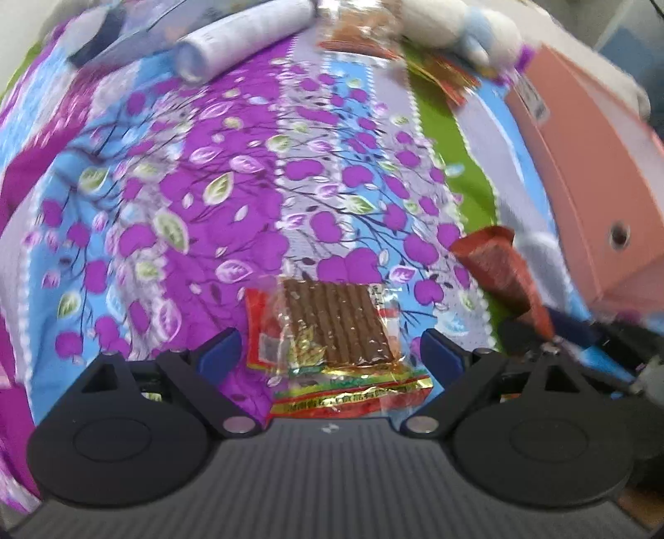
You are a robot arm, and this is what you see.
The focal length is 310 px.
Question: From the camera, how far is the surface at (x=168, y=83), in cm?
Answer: Maybe 24.4 centimeters.

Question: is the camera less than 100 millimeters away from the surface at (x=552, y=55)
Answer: no

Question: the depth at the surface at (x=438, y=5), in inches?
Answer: It's roughly 11.1 inches from the lens.

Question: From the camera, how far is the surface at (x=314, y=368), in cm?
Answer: Roughly 14.7 centimeters from the viewpoint.

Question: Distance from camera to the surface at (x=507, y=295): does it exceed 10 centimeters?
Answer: yes

